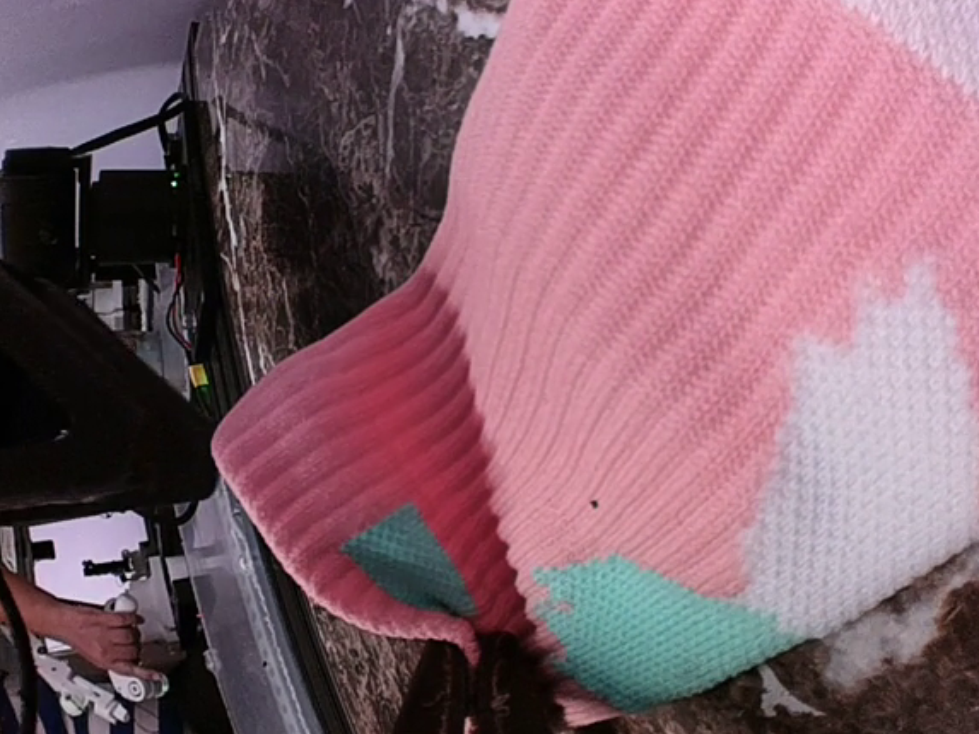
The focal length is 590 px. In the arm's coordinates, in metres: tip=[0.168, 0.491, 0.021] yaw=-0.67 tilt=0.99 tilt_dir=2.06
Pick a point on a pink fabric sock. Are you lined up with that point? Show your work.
Pink fabric sock: pixel (692, 388)
Spot straight below the gripper: (487, 653)
Offset right in the picture ~ 0.039 m
Offset up in the picture ~ 0.052 m
Picture right, in the arm's axes = (cos(yaw), sin(yaw)) = (cos(-0.67), sin(-0.67)) = (0.784, -0.621)
Picture up, in the arm's axes = (-sin(yaw), cos(yaw)) = (0.621, 0.784)
Move = offset right * picture right + offset up * picture up = 0.039 * (0.784, -0.621) + 0.052 * (0.621, 0.784) = (0.063, 0.017) m
Goal = tip + move = (0.168, 0.491) + (0.063, 0.017) = (0.231, 0.508) m
Distance to move = sqrt(0.063**2 + 0.017**2) = 0.065 m
Lined up (within 0.02 m)? 0.065 >= 0.02, so no
